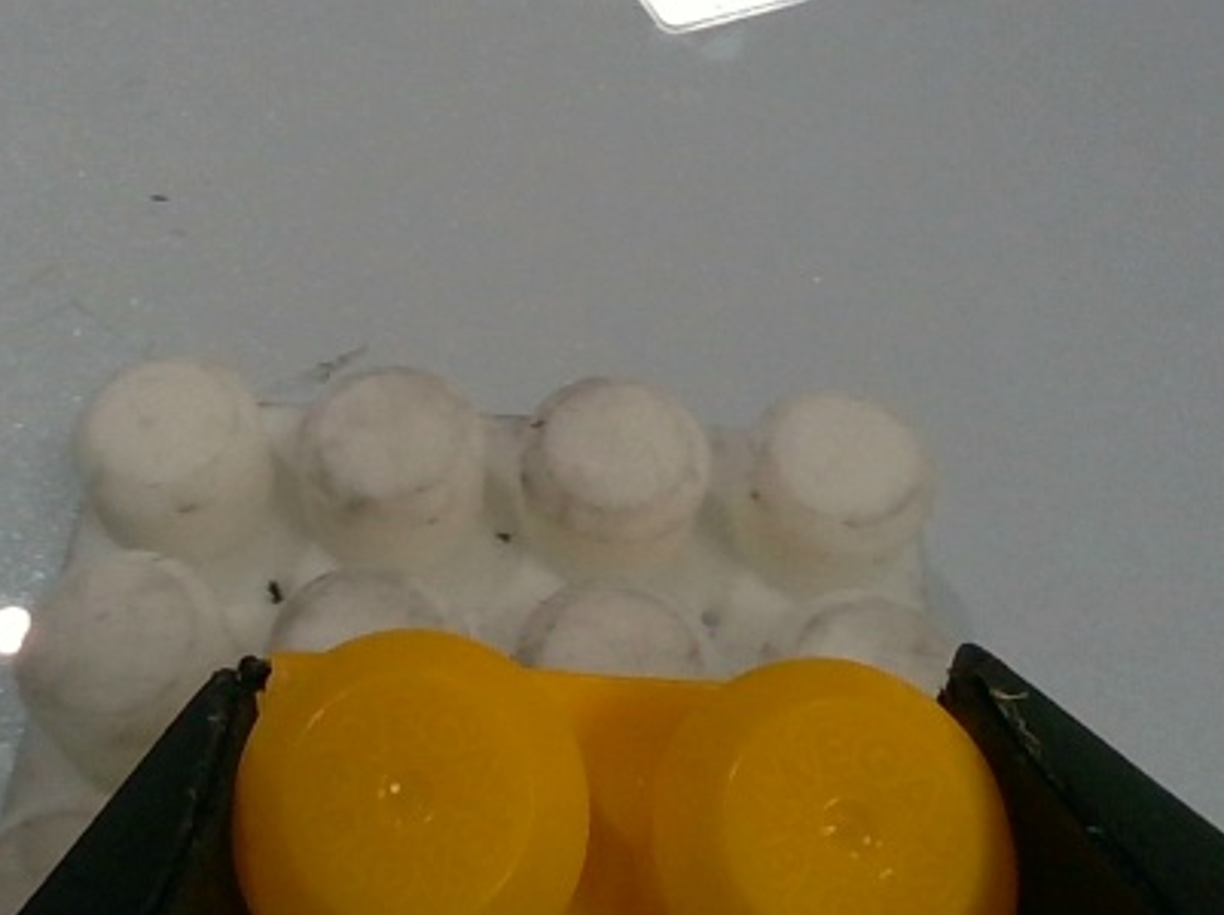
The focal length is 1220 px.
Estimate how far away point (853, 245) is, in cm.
22.9
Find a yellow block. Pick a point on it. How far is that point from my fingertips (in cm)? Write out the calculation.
Where the fingertips would meet: at (564, 659), depth ≈ 10.2 cm
Yellow block: at (496, 855), depth ≈ 8.3 cm
Forward = object depth − fingertip depth = 8.3 − 10.2 = -1.9 cm
Right of the fingertips ≈ -0.6 cm
Down from the fingertips ≈ 1.0 cm
Distance = √(forward² + right² + down²) = √((-1.9)² + (-0.6)² + 1.0²) = 2.2 cm
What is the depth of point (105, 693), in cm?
15.0
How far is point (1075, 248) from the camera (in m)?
0.231
